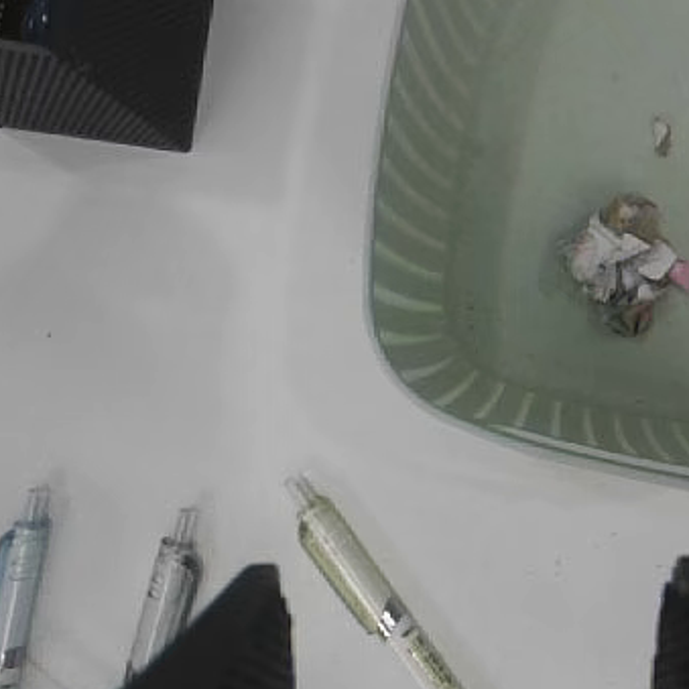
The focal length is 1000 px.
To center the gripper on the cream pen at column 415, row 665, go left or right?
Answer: left
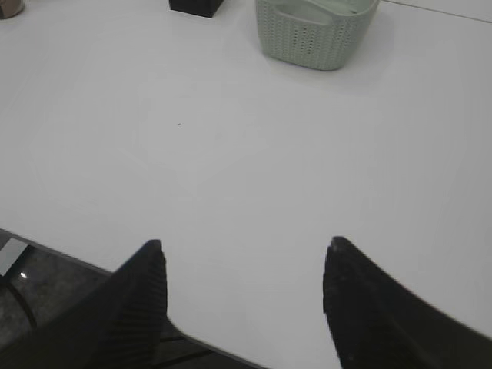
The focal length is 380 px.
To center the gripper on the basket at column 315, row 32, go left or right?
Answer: right
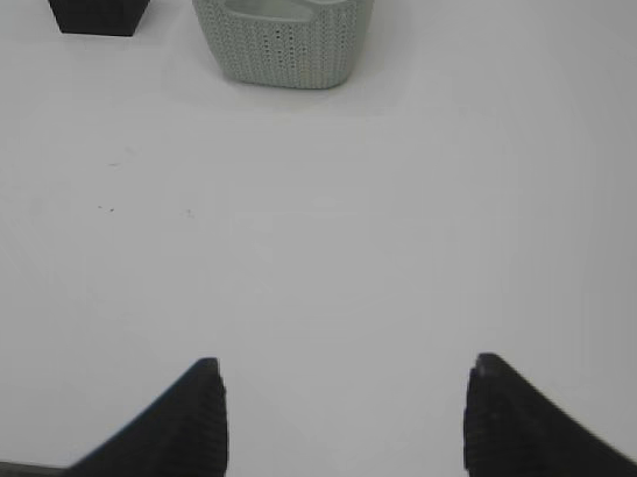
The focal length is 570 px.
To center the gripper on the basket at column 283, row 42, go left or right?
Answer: left
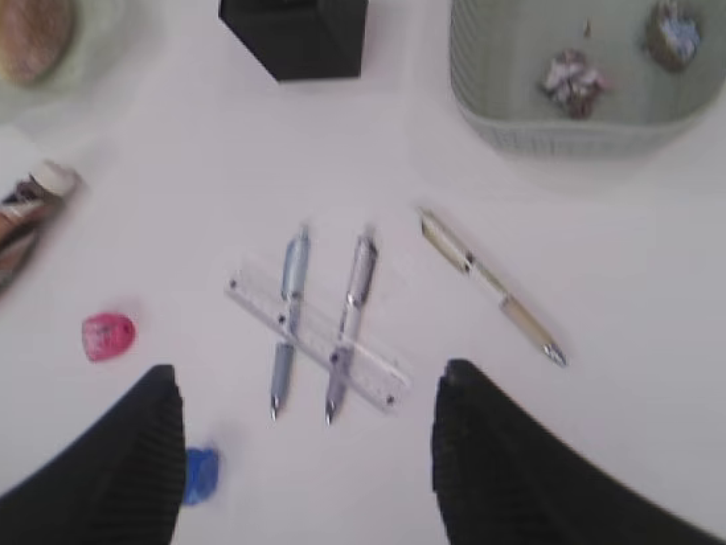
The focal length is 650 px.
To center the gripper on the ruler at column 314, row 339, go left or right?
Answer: right
